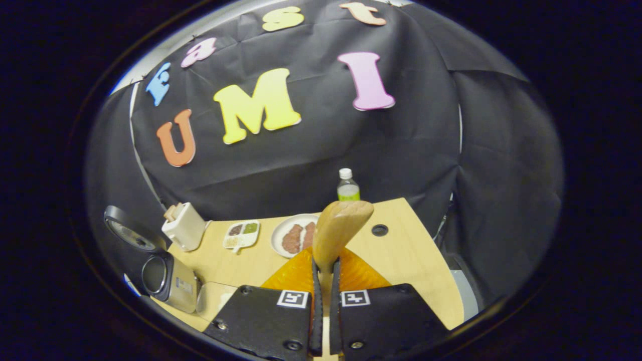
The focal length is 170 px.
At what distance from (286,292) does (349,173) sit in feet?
1.287

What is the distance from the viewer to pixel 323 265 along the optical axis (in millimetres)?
110

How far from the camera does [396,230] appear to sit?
440mm

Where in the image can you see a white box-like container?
(184, 226)

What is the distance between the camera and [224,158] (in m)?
0.626

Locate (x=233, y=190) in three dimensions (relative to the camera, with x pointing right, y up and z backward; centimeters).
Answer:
(-42.6, -3.6, -69.2)

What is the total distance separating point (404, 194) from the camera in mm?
713

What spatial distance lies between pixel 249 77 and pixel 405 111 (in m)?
0.665

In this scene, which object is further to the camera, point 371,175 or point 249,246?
point 371,175

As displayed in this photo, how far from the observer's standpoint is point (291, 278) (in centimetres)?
8.8

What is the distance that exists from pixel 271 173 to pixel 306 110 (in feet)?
1.081

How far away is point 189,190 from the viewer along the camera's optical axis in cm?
67.8

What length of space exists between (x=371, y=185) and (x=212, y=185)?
2.538ft

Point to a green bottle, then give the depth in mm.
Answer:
[347,186], 444 mm

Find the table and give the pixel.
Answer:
(401,260)

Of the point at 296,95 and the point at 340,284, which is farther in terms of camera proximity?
the point at 296,95

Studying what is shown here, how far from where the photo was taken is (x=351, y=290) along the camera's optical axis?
0.068 m

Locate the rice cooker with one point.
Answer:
[169, 280]

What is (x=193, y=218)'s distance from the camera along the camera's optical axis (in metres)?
0.554

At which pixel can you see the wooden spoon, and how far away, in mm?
(342, 224), 94 mm

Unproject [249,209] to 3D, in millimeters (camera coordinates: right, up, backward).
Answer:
(-367, -147, -744)

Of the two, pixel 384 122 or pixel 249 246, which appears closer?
pixel 249 246
